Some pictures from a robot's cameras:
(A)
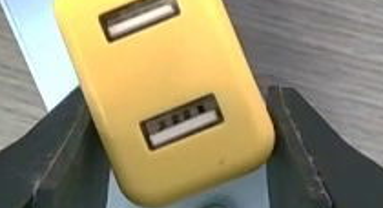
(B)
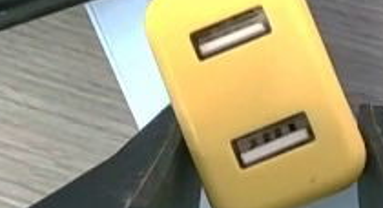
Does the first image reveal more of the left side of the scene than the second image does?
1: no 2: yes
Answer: 1
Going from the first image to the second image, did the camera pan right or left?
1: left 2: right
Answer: 1
